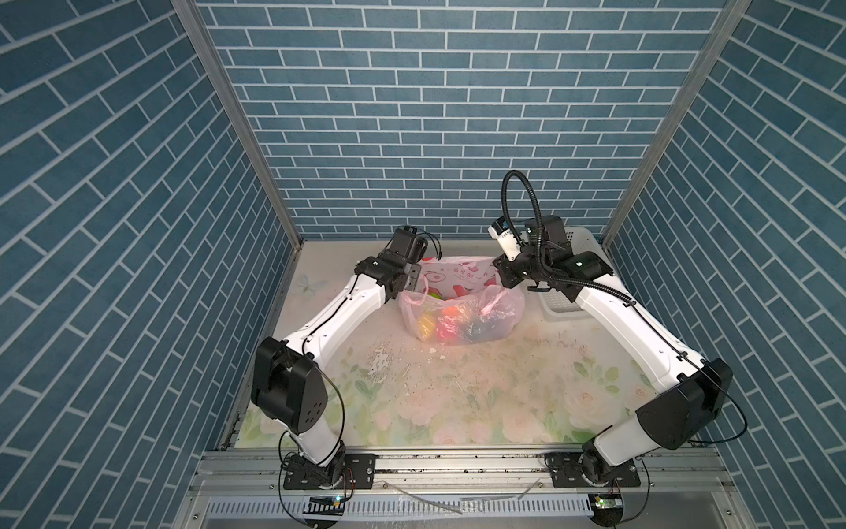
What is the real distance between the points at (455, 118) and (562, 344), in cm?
72.9
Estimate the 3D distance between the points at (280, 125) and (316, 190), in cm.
22.9
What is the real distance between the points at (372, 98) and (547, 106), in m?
0.48
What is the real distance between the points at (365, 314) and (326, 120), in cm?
64.3
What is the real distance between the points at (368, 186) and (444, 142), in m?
0.30
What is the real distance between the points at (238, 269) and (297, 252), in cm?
34.9
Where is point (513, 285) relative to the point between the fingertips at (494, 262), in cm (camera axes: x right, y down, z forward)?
2.5, 5.2, -9.3
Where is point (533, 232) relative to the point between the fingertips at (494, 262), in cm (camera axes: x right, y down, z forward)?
4.0, -5.2, -19.6
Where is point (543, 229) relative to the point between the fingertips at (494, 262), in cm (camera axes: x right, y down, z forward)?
5.2, -5.6, -21.4
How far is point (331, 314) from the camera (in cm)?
51.1
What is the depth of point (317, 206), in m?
1.16
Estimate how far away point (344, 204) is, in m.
1.15
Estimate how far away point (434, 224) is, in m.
1.23
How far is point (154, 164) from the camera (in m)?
0.64
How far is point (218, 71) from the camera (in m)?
0.80
